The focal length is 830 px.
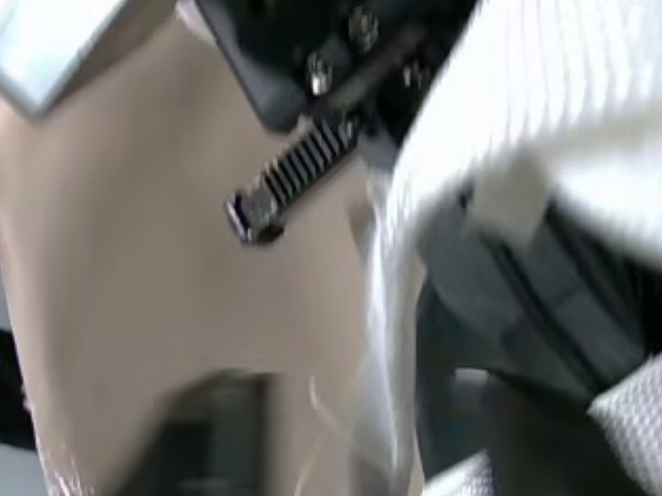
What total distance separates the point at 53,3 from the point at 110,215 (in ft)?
0.453

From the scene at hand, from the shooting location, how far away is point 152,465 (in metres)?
0.072

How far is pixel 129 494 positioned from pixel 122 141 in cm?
17.3

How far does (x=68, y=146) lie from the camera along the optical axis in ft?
0.808

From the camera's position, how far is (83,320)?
8.99 inches

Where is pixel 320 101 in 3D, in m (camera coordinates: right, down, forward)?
(-0.002, -0.022, 0.127)

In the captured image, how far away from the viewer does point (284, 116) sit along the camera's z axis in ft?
0.421

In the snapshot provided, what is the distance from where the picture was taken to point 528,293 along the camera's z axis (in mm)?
115

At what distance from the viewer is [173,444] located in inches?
2.94

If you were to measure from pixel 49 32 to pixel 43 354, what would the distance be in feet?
0.539

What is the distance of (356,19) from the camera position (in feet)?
0.400

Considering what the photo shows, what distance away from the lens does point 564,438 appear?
0.078m

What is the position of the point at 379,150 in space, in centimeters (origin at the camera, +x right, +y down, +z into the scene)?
(0.8, -1.7, 14.3)

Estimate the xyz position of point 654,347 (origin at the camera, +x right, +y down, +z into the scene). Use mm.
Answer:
(42, 13, 109)

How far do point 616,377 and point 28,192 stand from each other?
0.656 ft

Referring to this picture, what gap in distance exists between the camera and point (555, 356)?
0.383 feet
